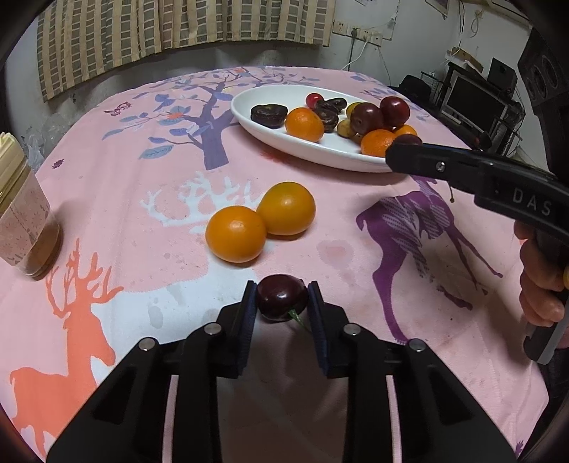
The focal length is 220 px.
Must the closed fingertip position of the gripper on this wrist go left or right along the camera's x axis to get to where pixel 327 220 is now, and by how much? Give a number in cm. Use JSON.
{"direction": "right", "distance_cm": 3.6}

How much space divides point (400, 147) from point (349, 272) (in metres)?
0.086

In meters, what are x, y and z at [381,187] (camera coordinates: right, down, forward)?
(0.098, -0.047, 0.197)

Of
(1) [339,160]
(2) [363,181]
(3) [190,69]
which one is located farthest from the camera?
(3) [190,69]

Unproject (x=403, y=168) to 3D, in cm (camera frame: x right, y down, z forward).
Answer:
(7.2, -3.8, 11.0)

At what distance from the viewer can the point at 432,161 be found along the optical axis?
91mm

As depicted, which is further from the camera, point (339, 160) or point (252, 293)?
point (339, 160)

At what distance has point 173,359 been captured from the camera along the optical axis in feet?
0.217

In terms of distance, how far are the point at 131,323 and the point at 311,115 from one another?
0.768ft

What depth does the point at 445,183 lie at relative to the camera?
0.749ft

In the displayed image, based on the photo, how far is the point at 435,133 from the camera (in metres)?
0.334

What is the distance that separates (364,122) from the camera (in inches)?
8.11

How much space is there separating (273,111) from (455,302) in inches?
10.49

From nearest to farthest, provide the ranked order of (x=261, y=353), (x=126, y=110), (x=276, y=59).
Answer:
1. (x=261, y=353)
2. (x=126, y=110)
3. (x=276, y=59)

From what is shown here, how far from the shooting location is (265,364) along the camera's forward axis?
0.100 meters

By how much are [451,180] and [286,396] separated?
14.0cm

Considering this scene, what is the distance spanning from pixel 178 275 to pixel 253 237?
0.054 metres

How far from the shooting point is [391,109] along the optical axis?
198 mm

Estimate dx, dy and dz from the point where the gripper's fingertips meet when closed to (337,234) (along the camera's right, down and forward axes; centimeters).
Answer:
(4.2, -3.4, 2.9)

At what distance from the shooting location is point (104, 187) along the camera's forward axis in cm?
16.5

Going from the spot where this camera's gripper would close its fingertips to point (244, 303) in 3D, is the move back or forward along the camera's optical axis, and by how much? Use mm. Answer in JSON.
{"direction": "back", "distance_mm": 33}

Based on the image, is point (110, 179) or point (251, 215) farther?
point (110, 179)

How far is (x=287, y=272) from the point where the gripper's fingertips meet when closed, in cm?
1.4

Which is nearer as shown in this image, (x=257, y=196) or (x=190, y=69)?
(x=257, y=196)

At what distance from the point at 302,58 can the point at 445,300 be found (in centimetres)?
118.0

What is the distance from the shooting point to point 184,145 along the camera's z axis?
0.713 feet

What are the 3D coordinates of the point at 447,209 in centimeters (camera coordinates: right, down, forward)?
(18.8, -2.8, 19.5)
